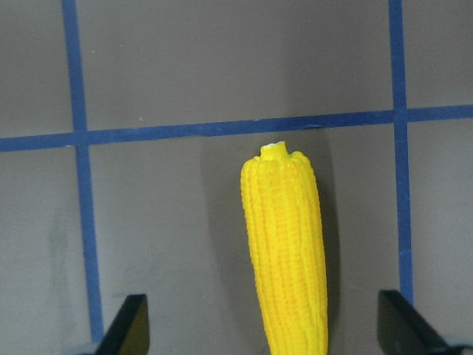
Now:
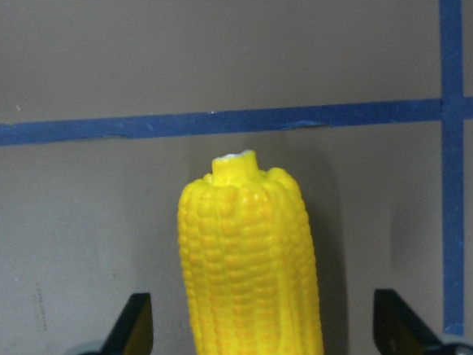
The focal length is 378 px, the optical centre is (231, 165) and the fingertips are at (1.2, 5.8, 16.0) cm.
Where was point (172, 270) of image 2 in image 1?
[230, 218]
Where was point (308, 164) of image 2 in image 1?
[314, 149]
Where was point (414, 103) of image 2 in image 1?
[377, 113]
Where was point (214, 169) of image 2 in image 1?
[262, 152]
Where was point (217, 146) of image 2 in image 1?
[259, 140]
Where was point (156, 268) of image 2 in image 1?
[221, 216]
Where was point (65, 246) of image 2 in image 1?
[166, 204]
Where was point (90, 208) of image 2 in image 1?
[182, 180]
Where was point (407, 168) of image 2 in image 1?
[374, 152]
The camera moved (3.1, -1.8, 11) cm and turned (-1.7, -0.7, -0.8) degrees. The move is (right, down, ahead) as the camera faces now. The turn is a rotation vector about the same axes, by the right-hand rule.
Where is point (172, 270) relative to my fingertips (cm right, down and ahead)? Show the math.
In image 1: (230, 218)
Lens distortion: small
With the camera's turn undone = (230, 218) rotated by (1.7, 0.7, 0.8) degrees = (234, 207)
Shift in y = 207 - 270 = -63 px
Pixels from centre = 207 - 165 = 42 px
Depth = (focal length × move down - pixels from centre × move ahead) / shift = (378 × (-1.8) - 42 × 11) / (-63) = (-680.4 - 462) / (-63) = -1142.4 / (-63) = 18.1 cm
Right of the camera = (x - centre x) × depth / focal length = (172 - 231) × 18.1 / 378 = -2.8 cm
Down from the camera = (y - centre y) × depth / focal length = (270 - 165) × 18.1 / 378 = 5.0 cm
Offset = (right, down, depth) - fingertips = (-2.8, 5.0, 18.1) - (1.2, 5.8, 16.0) = (-4.0, -0.8, 2.1) cm
If I closed now, would that point be between the fingertips? no
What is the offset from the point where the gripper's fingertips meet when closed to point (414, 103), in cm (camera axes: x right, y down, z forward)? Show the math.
In image 1: (377, 113)
Lens distortion: small
With the camera's turn undone = (377, 113) rotated by (1.7, 0.7, 0.8) degrees = (384, 103)
Shift in x = 384 - 414 = -30 px
Pixels from centre = 384 - 231 = 153 px
Depth = (focal length × move right - pixels from centre × move ahead) / shift = (378 × 3.1 - 153 × 11) / (-30) = (1171.8 - 1683) / (-30) = -511.2 / (-30) = 17.0 cm
Right of the camera = (x - centre x) × depth / focal length = (414 - 231) × 17.0 / 378 = 8.2 cm
Down from the camera = (y - centre y) × depth / focal length = (103 - 165) × 17.0 / 378 = -2.8 cm
Offset = (right, down, depth) - fingertips = (8.2, -2.8, 17.0) - (1.2, 5.8, 16.0) = (7.0, -8.6, 1.0) cm
If I closed now, would that point be between the fingertips? no
